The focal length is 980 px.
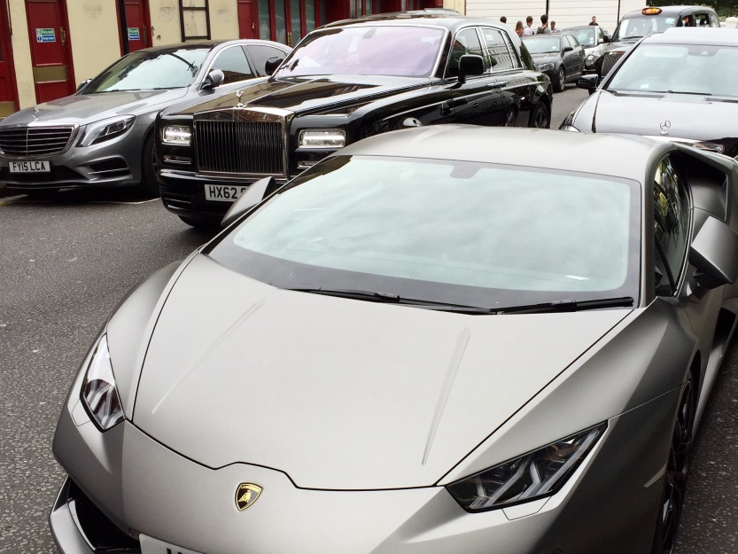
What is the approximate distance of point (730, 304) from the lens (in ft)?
15.1

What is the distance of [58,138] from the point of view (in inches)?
399

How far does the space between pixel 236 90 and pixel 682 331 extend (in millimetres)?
6927

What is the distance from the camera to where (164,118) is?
319 inches

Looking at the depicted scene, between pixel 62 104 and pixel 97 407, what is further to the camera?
pixel 62 104

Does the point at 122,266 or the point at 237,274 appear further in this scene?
the point at 122,266

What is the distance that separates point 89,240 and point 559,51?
746 inches

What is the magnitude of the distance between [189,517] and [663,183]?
7.98ft

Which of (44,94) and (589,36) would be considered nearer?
(44,94)

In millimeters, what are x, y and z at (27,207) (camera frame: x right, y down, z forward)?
(-3535, -709, 10330)

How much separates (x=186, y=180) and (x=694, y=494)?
17.1ft

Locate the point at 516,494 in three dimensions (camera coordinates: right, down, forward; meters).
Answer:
(0.37, 0.54, 2.42)

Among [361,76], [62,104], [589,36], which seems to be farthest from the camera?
[589,36]

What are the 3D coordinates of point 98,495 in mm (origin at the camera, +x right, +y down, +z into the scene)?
(-733, 595, 2662)

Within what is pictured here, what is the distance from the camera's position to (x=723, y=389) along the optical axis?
16.0ft

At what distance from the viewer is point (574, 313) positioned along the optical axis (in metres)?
3.09

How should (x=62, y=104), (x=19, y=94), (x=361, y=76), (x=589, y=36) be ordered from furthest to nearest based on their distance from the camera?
1. (x=589, y=36)
2. (x=19, y=94)
3. (x=62, y=104)
4. (x=361, y=76)

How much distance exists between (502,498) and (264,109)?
561 cm

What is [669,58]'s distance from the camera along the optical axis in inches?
374

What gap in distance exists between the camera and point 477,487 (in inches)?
95.1

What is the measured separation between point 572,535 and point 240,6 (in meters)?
23.0

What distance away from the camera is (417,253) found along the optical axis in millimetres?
3478

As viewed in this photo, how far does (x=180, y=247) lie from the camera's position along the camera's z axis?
817 cm
